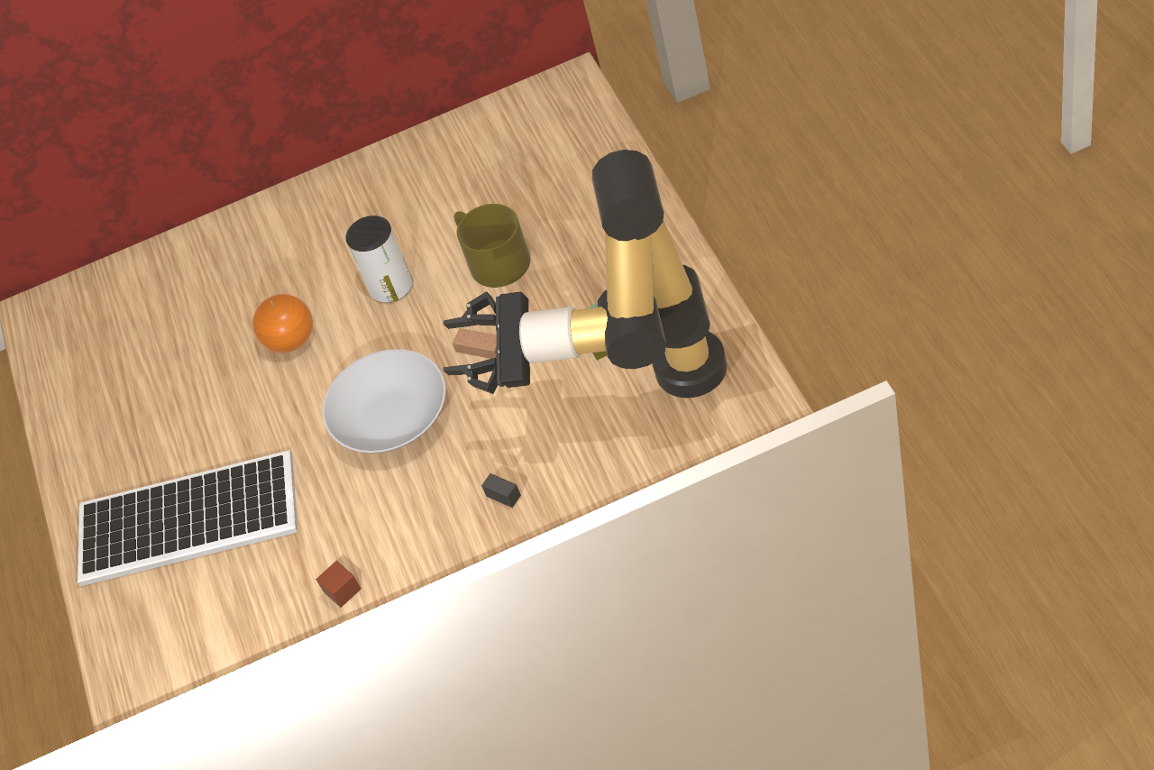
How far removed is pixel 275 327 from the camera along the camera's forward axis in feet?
8.09

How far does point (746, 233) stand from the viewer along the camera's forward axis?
370.3 cm

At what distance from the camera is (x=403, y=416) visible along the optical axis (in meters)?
2.41

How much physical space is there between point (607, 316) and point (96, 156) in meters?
0.88

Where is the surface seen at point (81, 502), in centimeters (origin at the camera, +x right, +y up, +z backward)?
(-67.7, -16.1, -241.4)

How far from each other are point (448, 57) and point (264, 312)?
0.51 meters

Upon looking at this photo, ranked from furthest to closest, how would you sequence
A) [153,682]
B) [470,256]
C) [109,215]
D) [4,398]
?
[4,398] → [109,215] → [470,256] → [153,682]

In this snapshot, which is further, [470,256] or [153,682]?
[470,256]

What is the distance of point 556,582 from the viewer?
1904mm

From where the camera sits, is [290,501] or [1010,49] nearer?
[290,501]

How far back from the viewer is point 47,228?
2.63 m

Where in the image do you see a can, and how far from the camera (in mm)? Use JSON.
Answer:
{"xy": [379, 259], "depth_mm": 2464}

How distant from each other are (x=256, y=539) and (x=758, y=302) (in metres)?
1.53

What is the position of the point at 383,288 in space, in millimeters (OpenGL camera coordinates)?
(-275, 137, -2512)

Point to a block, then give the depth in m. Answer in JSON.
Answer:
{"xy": [501, 490], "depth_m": 2.270}

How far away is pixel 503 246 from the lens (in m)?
2.46

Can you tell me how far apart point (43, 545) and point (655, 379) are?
67.92 inches

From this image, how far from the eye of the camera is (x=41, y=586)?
3.51 metres

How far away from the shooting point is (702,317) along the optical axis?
87.30 inches
